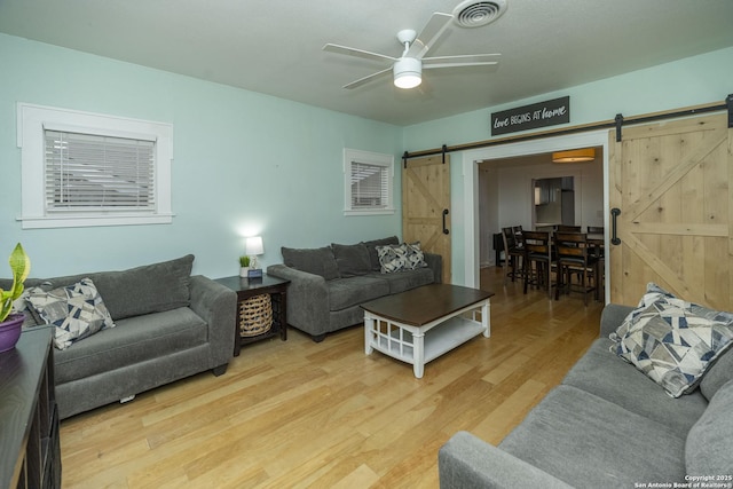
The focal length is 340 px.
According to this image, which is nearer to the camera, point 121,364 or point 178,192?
point 121,364

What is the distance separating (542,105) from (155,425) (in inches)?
189

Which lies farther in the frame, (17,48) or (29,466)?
(17,48)

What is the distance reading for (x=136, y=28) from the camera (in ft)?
8.20

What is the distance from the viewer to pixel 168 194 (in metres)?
3.31

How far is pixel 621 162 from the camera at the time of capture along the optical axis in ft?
11.6

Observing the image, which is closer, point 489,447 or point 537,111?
point 489,447

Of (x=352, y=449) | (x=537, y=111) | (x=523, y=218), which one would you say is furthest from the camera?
(x=523, y=218)

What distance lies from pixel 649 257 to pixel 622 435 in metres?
2.91

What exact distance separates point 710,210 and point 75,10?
529 centimetres

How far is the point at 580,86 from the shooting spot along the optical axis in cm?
382

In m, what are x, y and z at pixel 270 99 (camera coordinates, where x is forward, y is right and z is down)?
(3.99, -1.11, -1.69)

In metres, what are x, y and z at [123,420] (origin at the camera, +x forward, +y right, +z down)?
(2.21, -1.57, 1.14)

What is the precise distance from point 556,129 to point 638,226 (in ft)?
4.52

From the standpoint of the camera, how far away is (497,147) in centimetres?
452

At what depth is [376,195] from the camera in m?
5.33

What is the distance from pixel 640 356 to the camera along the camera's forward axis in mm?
1740

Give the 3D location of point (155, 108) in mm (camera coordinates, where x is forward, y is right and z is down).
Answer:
(3213, -1983, -1279)

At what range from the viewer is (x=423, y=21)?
2.42 metres

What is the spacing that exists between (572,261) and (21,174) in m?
5.95

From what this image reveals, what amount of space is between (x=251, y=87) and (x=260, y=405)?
3174mm

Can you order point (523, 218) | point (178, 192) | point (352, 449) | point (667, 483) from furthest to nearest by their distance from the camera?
point (523, 218) → point (178, 192) → point (352, 449) → point (667, 483)

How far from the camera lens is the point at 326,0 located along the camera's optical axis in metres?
2.20
